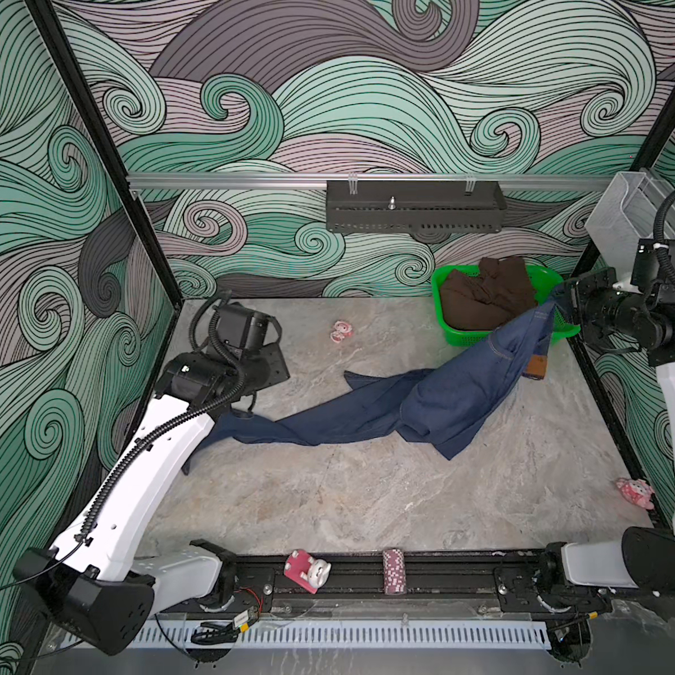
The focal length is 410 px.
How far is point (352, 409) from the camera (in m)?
0.990
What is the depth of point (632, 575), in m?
0.462
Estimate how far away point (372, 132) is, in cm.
91.0
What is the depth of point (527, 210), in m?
1.063
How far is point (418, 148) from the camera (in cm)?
94.5
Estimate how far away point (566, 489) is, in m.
0.876
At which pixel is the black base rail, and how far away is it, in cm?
(505, 580), 74.2 cm
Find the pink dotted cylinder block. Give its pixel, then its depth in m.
(394, 567), 0.743 m
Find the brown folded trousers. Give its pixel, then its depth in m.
(462, 288), 1.159 m
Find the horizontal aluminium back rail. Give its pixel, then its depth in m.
(493, 179), 0.979 m
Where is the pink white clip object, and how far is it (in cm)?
(311, 572), 70.3 cm
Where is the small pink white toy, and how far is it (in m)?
(341, 329), 1.133 m
